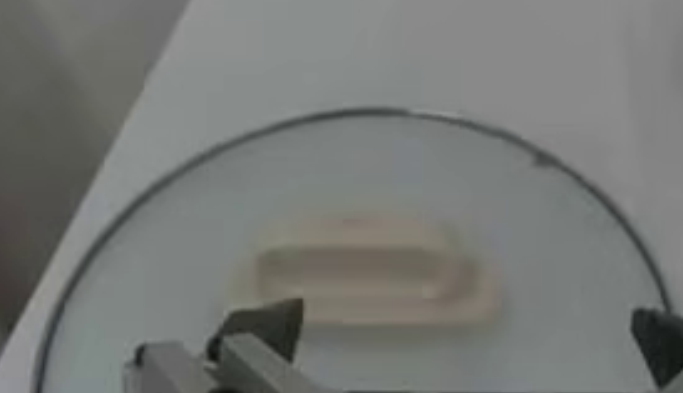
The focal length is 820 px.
Could you estimate how far the spot at pixel (493,50) is from the camera in cm? No need to be exact.
=> 51 centimeters
Along the viewing direction, how far away is the spot at pixel (358,332) in cm? No need to be exact.
=> 37 centimeters
I'd like to know the distance between the spot at pixel (361,195) and the spot at pixel (403,366). Give it in cm. No need to be exact.
=> 10 centimeters
